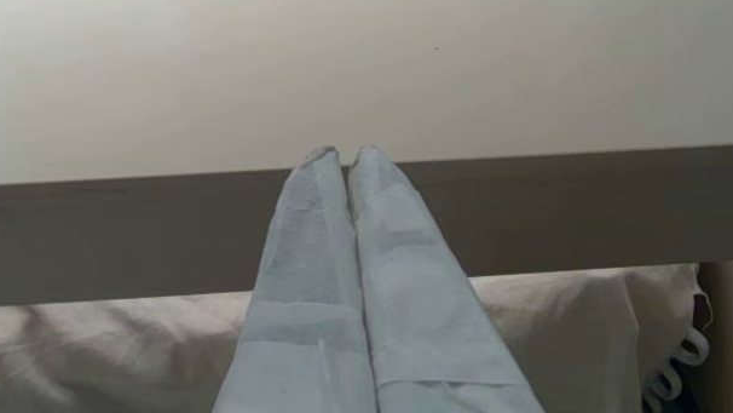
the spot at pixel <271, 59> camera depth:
43.1 centimetres
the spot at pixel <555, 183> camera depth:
40.3 centimetres
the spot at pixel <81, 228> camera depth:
37.8 centimetres
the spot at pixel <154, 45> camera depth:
43.6 centimetres
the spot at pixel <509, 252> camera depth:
43.7 centimetres
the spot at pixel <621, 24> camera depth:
47.1 centimetres
